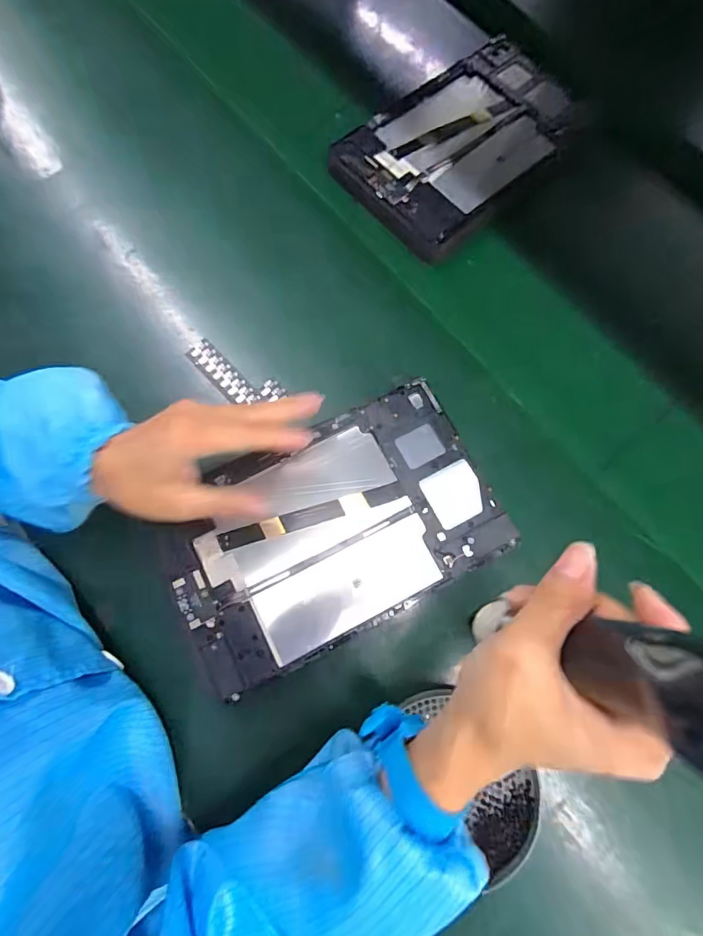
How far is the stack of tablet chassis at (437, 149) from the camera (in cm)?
44.7
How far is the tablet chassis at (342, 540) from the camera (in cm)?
33.7
